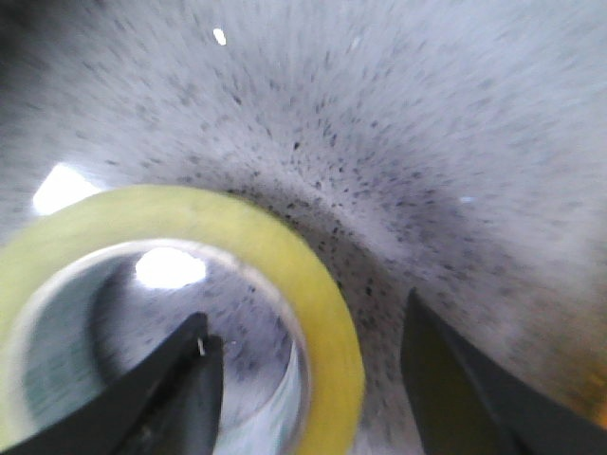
| pixel 410,391 distance from viewpoint | 0.11 m. |
| pixel 495,272 camera depth | 0.18 m. |
| depth reading for pixel 603,189 | 0.18 m. |
| depth to pixel 273,47 | 0.17 m. |
| measured depth of pixel 405,300 | 0.18 m. |
| pixel 89,301 distance from lens | 0.17 m. |
